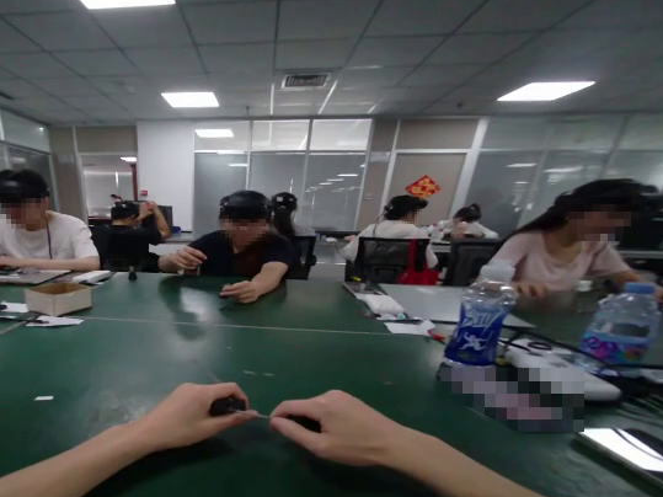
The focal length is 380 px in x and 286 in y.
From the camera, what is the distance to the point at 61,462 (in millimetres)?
221

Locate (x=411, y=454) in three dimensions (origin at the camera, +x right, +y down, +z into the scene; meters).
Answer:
(0.068, 0.227, 0.320)

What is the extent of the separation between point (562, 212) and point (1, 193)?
1.931 metres

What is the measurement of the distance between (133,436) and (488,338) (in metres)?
0.575

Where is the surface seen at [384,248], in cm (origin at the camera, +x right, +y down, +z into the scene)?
(31.3, 1.5, 281.0)

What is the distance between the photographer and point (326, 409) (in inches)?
13.21

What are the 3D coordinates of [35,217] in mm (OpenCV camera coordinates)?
(-1066, -181, 1212)

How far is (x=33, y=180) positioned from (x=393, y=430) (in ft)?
5.104

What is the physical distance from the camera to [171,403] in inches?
12.40

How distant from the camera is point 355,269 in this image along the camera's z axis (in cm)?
298.5

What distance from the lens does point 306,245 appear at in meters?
2.727

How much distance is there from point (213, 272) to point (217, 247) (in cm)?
13.2

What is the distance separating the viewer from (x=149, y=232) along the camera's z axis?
9.134 ft

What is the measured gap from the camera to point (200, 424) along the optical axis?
32.1 cm

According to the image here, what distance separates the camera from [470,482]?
303 mm

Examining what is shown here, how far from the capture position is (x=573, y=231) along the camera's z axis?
5.392 ft
